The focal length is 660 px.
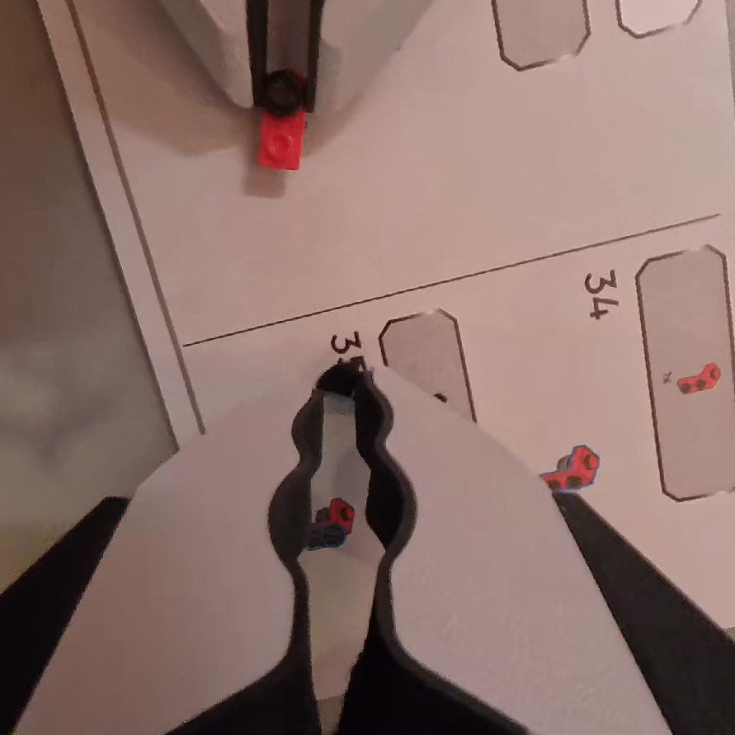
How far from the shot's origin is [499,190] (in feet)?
0.47

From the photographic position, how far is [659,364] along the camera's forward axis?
148 millimetres

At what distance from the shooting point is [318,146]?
14.0cm

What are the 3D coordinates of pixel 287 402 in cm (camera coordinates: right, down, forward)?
(-1.4, 0.7, 11.6)

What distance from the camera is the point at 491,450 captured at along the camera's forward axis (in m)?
0.10

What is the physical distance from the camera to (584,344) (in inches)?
5.80

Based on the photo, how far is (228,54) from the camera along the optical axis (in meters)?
0.11

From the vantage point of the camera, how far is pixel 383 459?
101 mm

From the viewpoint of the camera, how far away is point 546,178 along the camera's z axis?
14.2cm

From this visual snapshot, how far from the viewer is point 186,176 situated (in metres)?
0.14

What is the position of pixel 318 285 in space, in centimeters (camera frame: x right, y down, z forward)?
(-1.1, -1.6, 14.5)
